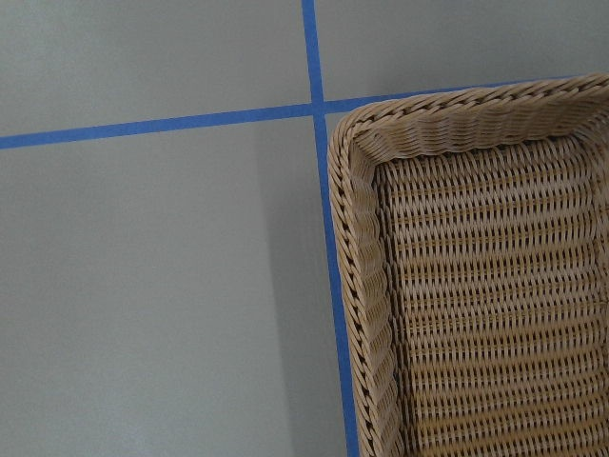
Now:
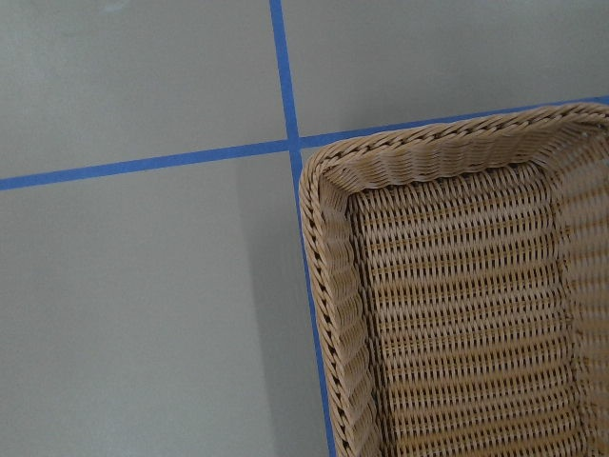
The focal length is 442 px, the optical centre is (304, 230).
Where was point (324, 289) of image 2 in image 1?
[351, 263]
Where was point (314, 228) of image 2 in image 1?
[343, 196]
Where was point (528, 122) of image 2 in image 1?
[578, 89]
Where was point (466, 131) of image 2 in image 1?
[511, 97]
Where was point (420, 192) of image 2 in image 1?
[452, 164]
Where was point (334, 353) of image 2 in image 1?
[360, 331]
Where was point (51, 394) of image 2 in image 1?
[55, 367]
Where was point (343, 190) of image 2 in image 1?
[372, 159]
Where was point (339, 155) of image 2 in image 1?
[372, 119]
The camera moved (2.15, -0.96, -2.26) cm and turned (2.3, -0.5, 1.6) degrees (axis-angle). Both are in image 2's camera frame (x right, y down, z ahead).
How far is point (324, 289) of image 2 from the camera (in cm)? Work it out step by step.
In image 1: (351, 263)
Lens distortion: small
Without the rotation = (351, 263) rotated by (-2.3, 0.5, -1.6) degrees = (356, 280)
Parallax in x = 356 − 324 = 32 px
Pixels from centre = 356 − 304 = 52 px
Depth = (focal length × move right − pixels from centre × move ahead) / parallax = (442 × 2.15 − 52 × (-2.26)) / 32 = (950.3 − (-117.52)) / 32 = 1067.82 / 32 = 33.4 cm
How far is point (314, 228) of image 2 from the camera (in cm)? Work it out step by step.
In image 1: (343, 196)
Lens distortion: small
Without the rotation = (343, 196) rotated by (-2.3, 0.5, -1.6) degrees = (346, 213)
Parallax in x = 346 − 314 = 32 px
Pixels from centre = 346 − 304 = 42 px
Depth = (focal length × move right − pixels from centre × move ahead) / parallax = (442 × 2.15 − 42 × (-2.26)) / 32 = (950.3 − (-94.92)) / 32 = 1045.22 / 32 = 32.7 cm
